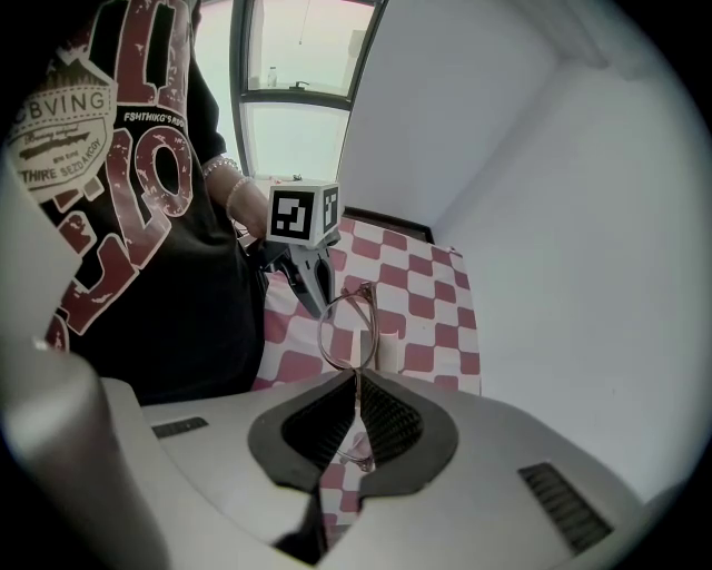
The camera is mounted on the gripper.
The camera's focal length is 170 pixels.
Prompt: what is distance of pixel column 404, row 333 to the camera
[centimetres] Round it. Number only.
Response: 40

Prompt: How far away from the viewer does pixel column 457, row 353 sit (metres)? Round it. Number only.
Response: 0.41

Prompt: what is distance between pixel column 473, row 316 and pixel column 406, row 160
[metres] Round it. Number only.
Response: 1.23

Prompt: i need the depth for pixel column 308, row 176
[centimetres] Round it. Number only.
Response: 154

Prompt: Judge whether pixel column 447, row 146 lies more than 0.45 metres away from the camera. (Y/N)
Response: Y

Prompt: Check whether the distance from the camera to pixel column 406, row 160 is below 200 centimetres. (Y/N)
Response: Y

